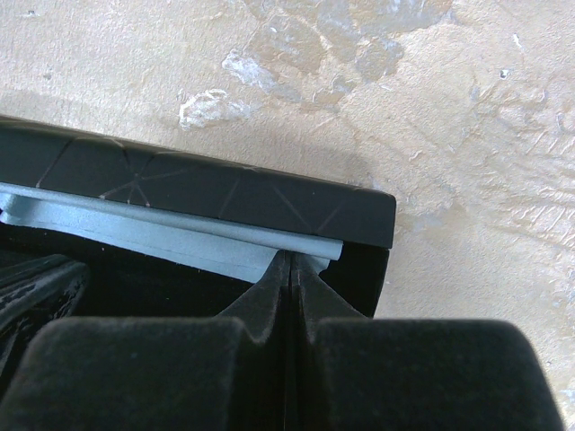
Work out whether point column 524, row 309 or point column 168, row 216 is the more distant one.
point column 524, row 309

In terms of distance to the camera, which is greater: point column 305, row 27 or point column 507, row 286?
point column 507, row 286

Depth order question: does point column 241, row 219 come after point column 33, row 118 going away from the camera? True or false?
false

Give the 3D distance separating point column 168, row 216 and point column 33, row 118. Report lengths in mm. Roughly is fine. Digits only.
76

Where along the depth axis is point column 313, row 281, counting from the camera, in mm? Roughly is fine. Digits only.
106

In three-dimensional space, how far apart are point column 524, row 309 and point column 305, row 27, in mm? Roughly is fine. Digits only.
160

How far is point column 507, row 286 from point column 313, row 281, in mm? Roughly is fine. Digits only.
110

